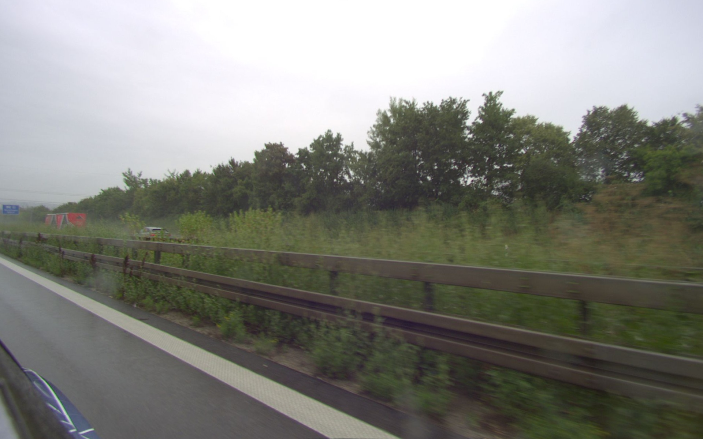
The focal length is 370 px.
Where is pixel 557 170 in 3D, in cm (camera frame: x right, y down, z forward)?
(1536, -338, 2654)

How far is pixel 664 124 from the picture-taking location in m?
25.8

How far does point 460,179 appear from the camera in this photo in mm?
34791

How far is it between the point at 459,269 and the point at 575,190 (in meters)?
26.8

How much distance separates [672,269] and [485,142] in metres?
29.7

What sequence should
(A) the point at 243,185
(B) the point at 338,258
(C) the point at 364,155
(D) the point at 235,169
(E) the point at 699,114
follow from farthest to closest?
(D) the point at 235,169 → (A) the point at 243,185 → (C) the point at 364,155 → (E) the point at 699,114 → (B) the point at 338,258

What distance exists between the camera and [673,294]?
2.28 metres

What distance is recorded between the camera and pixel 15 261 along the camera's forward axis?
1589 centimetres

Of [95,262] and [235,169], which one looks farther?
[235,169]

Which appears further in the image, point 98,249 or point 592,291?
point 98,249

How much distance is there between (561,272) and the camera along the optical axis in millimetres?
3076

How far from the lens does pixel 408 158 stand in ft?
109

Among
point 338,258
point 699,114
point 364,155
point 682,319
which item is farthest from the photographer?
point 364,155

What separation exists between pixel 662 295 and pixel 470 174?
32.2 m

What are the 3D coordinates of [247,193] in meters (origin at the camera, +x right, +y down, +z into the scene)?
(-13.60, -3.35, 50.55)

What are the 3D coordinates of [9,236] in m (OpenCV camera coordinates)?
(-18.81, 1.01, 20.44)

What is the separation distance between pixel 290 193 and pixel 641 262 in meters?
44.8

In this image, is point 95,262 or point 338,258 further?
point 95,262

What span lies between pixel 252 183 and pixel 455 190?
2977 cm

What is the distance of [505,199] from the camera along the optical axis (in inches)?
1212

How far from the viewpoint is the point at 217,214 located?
194 feet

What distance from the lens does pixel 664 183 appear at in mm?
22462

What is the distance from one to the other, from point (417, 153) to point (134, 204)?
68.9 meters
